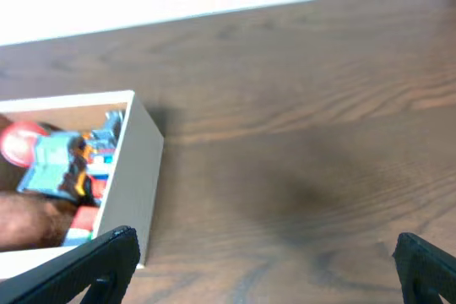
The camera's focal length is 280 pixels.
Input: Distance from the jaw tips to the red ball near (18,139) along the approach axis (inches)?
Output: About 9.0 in.
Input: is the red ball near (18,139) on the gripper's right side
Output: No
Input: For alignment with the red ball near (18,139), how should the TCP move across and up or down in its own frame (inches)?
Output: Left: 11.8 in / down: 2.1 in.
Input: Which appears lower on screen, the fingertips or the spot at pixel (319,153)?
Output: The fingertips.
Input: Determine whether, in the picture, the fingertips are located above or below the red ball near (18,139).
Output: Below.
